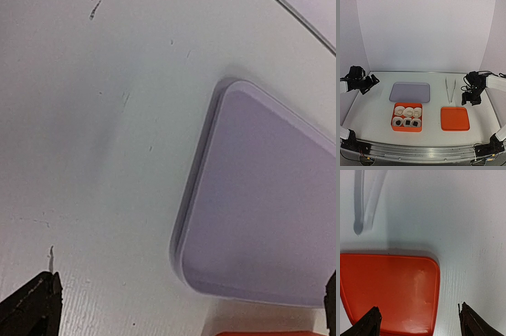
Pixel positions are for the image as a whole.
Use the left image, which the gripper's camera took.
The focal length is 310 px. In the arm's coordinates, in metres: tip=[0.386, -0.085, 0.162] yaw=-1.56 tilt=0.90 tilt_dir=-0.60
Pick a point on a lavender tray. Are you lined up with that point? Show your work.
Lavender tray: pixel (276, 205)
Going straight down, the gripper lands at: (76, 246)
Error right in the picture ≈ 0.215 m
Error up in the picture ≈ 0.036 m
Picture right, in the arm's axes = (cos(yaw), sin(yaw)) = (cos(-1.56), sin(-1.56)) = (0.011, -1.000)
Picture up, in the arm's axes = (-sin(yaw), cos(yaw)) = (1.000, 0.011)
Move = error right × picture right + error up × picture up = 0.215 × (0.011, -1.000) + 0.036 × (1.000, 0.011) = (0.038, -0.215) m
New position = tip + move = (0.386, -0.085) + (0.038, -0.215) = (0.424, -0.300) m
Distance to move = √(0.038² + (-0.215)²) = 0.218 m
Lined up (within 0.02 m)? 0.218 ≥ 0.02, so no
